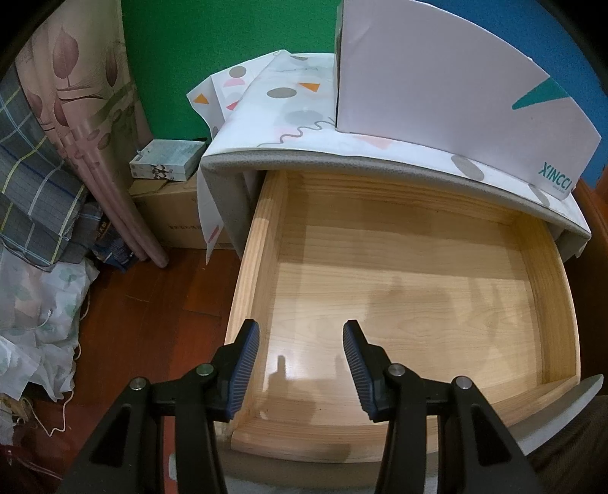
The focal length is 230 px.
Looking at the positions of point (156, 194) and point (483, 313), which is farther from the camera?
point (156, 194)

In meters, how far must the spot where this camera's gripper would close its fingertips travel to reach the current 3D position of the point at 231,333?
0.054

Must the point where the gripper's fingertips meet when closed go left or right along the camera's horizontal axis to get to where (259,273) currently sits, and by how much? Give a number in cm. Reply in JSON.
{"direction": "left", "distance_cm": 3.1}

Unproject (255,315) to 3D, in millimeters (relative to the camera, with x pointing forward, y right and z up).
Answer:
(177, -34, -43)

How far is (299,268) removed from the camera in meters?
0.259

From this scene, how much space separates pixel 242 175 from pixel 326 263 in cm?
13.2

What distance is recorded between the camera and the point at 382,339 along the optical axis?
0.713 ft

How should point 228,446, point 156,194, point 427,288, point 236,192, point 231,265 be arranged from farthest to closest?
1. point 231,265
2. point 156,194
3. point 427,288
4. point 236,192
5. point 228,446

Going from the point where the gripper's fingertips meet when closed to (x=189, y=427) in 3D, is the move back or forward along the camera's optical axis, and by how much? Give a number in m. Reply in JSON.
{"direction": "back", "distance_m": 0.082}

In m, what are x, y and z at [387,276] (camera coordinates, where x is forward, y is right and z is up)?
(0.252, 0.099, -0.017)

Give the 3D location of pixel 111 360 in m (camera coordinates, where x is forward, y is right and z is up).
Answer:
(0.485, -0.570, -0.299)

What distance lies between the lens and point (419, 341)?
21.4 centimetres

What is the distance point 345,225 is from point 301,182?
0.266 ft

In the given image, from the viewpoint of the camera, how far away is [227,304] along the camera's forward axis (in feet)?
1.896

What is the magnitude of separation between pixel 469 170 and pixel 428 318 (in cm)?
16.0

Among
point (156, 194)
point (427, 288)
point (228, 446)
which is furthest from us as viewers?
point (156, 194)

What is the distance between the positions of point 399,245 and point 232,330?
21.9 centimetres

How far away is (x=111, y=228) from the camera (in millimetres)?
508

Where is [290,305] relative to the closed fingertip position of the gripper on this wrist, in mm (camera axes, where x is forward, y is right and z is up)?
(107, -9, -11)

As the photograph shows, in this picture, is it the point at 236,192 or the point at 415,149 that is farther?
the point at 236,192

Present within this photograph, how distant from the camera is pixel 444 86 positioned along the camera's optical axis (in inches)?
3.95

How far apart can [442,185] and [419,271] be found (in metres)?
0.135

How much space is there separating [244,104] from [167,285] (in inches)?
22.84

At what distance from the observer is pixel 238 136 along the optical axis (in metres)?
0.157

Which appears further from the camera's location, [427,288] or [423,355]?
[427,288]

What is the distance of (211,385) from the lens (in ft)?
0.234

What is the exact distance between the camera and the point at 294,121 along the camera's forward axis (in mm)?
166
